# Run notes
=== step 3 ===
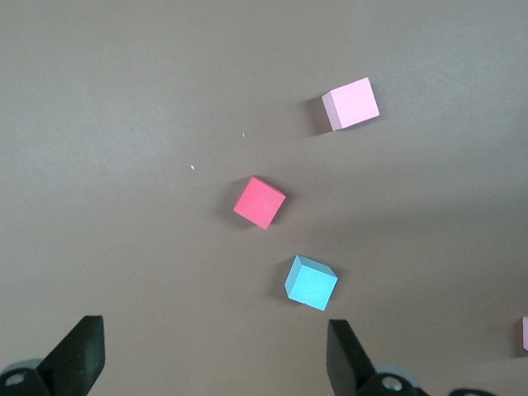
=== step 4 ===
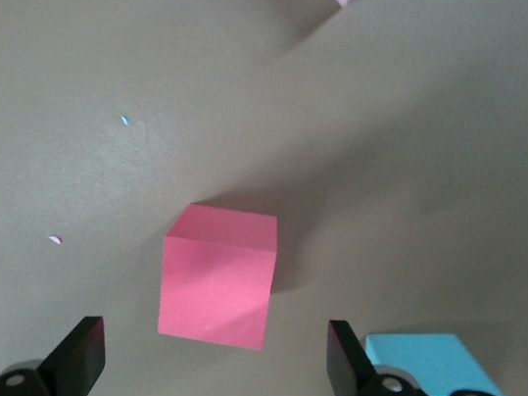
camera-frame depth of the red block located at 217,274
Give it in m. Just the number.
0.199
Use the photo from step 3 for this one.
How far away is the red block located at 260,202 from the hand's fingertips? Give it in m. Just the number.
0.424
